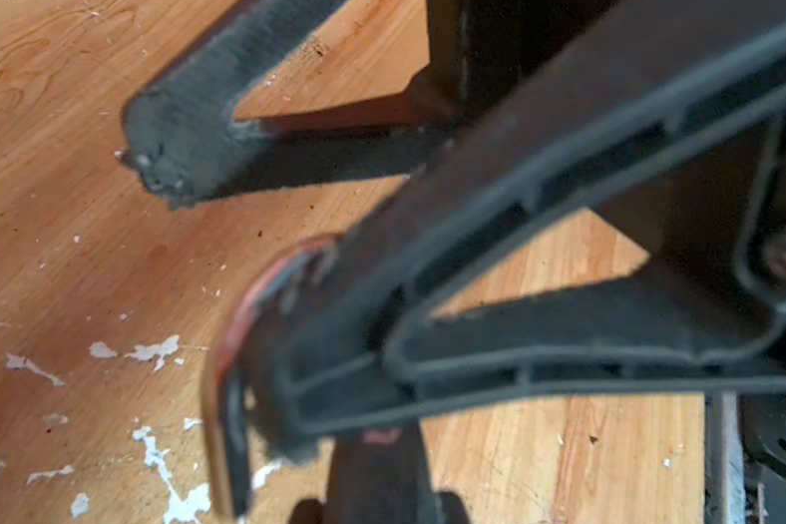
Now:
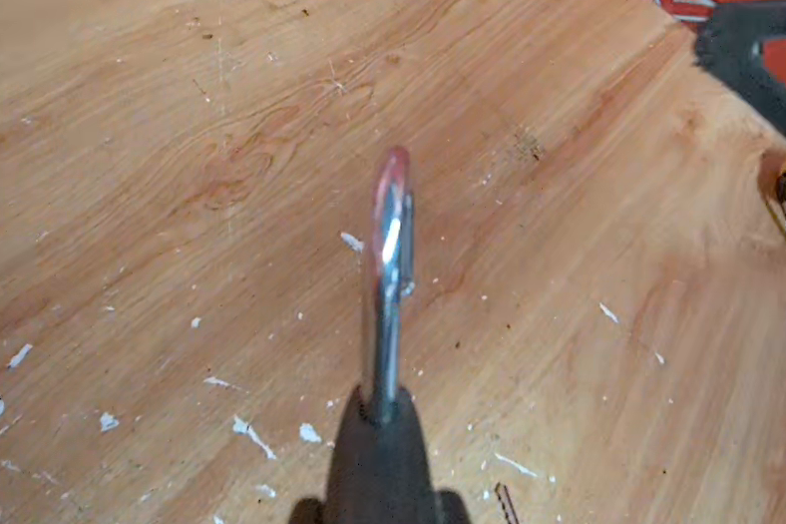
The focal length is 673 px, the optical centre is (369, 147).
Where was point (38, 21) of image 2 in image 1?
out of view
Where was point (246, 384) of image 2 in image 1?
[18, 319]
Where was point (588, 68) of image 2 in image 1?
out of view
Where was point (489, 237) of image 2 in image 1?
hidden
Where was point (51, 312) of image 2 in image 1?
out of view
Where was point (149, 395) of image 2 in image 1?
out of view
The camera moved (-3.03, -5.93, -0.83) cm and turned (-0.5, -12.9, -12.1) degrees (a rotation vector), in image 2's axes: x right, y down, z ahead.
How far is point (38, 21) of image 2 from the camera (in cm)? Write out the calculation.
Match in image 1: out of view, so can't triangulate
Depth ≈ 36.2 cm
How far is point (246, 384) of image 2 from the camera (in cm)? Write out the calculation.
Match in image 1: (18, 319)
Lens distortion: small, but non-square pixels can throw off triangulation
Depth ≈ 28.6 cm
